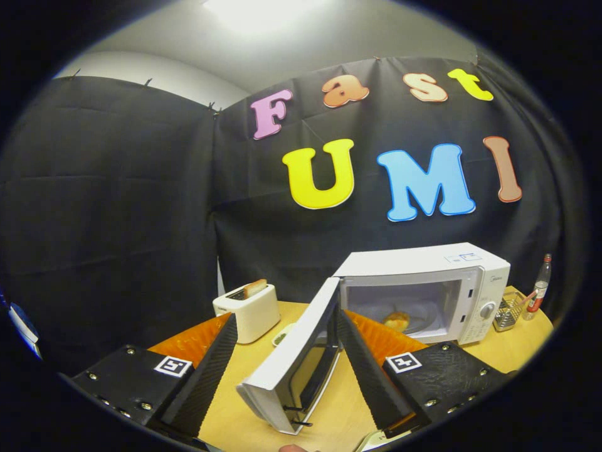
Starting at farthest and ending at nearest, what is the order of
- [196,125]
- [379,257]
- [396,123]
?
[196,125] > [396,123] > [379,257]

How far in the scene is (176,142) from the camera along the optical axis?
2.606ft

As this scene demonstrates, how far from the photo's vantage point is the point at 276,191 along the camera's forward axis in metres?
0.888

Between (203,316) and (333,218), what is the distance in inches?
31.55

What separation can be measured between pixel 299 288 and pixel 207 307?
47.7 cm

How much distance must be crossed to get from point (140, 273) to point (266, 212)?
62.1 centimetres

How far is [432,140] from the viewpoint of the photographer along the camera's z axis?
605 mm

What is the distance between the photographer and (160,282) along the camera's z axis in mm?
674

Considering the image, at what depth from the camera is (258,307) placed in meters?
0.534

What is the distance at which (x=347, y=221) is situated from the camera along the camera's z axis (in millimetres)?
774

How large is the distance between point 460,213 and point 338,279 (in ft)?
1.868

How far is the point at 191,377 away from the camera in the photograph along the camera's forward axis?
0.056 metres

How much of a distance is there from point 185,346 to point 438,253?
546mm

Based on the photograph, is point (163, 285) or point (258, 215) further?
point (258, 215)

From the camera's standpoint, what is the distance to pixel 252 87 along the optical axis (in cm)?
194.8

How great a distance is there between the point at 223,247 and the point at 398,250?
796 millimetres

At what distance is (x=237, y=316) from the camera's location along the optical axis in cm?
46.2

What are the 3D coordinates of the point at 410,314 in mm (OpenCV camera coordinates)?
(315, 278, 470)

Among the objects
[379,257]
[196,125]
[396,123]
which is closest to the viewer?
[379,257]

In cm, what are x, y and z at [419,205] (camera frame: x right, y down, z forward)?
(43.0, -8.8, 65.7)

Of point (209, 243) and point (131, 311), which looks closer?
point (131, 311)

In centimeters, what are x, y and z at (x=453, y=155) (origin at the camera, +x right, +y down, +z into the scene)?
(57.8, -31.0, 57.1)
